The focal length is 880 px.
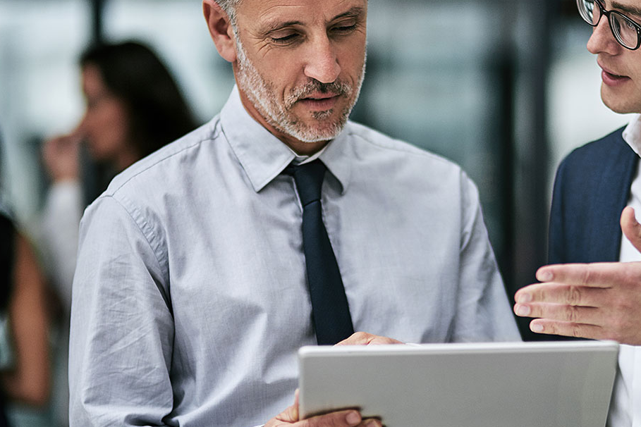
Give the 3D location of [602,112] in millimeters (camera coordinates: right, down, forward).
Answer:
(1353, -484, 4113)

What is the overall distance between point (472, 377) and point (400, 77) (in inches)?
133

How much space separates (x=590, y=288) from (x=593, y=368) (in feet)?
0.36

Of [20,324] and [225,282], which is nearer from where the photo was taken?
[225,282]

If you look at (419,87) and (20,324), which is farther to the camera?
(419,87)

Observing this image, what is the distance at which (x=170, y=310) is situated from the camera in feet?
4.86

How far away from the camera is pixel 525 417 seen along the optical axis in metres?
1.19

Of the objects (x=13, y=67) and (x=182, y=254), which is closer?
(x=182, y=254)

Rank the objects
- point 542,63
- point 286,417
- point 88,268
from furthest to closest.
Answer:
point 542,63, point 88,268, point 286,417

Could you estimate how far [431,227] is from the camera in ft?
5.32

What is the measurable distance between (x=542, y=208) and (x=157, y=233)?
122 inches

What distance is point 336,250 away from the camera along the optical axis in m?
1.58

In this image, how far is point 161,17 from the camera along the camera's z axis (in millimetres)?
4390

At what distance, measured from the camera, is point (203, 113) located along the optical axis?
4.39m

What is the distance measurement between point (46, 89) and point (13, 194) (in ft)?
1.78

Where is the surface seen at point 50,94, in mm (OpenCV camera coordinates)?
(-1339, -598, 4473)

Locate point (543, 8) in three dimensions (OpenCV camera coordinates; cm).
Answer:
(111, -102, 426)

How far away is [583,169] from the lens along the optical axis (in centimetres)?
173

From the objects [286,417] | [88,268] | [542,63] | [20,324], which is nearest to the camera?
[286,417]

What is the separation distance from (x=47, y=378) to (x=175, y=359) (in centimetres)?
119

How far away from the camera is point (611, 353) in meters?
1.08

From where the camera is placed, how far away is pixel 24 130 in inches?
177

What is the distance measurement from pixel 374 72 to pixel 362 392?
336cm
